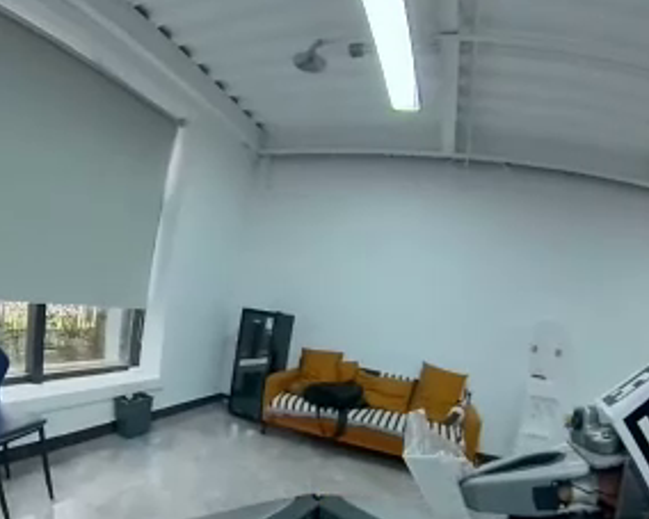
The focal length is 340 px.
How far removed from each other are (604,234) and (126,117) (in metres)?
4.125

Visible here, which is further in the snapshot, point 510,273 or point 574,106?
point 510,273

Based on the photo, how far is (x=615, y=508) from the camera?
16.8 cm

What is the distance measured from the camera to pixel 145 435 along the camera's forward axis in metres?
2.237

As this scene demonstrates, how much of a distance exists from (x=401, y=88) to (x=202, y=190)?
6.332 feet

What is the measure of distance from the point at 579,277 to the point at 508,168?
1.205 meters

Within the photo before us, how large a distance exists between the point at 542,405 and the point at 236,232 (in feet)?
10.983

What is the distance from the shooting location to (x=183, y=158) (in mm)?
2920

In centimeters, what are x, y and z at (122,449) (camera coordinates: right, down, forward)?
(-142.4, 127.1, 194.0)

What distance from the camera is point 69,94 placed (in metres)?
1.944

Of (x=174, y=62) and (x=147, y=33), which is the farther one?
(x=174, y=62)

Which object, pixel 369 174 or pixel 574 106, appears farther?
pixel 369 174

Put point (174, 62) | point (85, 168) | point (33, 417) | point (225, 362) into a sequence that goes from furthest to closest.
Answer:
1. point (225, 362)
2. point (174, 62)
3. point (85, 168)
4. point (33, 417)

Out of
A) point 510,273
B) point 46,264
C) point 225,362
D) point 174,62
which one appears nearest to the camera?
point 46,264

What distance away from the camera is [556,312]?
273.3 cm

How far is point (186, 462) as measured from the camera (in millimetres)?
1956

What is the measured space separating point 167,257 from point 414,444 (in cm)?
291.3

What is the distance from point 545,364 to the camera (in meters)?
2.526

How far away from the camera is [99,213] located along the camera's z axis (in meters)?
2.265

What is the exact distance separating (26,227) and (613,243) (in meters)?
4.548

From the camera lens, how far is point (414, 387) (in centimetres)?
288.3

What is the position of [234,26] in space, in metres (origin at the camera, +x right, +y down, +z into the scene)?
(-0.612, -1.684, 2.289)

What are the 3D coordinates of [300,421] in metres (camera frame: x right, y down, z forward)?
(-0.194, 1.323, 2.610)
